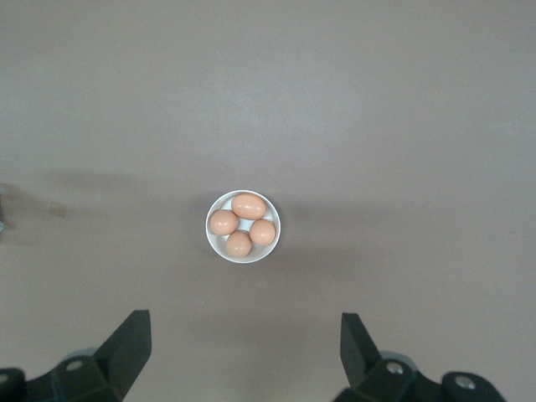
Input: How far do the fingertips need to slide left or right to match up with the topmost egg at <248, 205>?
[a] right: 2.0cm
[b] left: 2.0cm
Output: b
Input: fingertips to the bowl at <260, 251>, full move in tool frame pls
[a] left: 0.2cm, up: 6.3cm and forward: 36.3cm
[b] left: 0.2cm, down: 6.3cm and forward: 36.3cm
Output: b
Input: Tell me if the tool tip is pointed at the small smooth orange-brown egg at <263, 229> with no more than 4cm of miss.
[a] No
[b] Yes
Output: b
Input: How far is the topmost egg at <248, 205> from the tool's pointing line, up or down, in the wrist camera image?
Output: Up: 1.4cm
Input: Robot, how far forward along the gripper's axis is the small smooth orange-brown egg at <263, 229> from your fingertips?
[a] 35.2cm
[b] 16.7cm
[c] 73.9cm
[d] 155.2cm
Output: a
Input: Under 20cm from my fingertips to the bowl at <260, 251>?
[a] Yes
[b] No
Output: b
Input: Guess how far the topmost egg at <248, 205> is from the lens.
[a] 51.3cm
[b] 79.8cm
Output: a
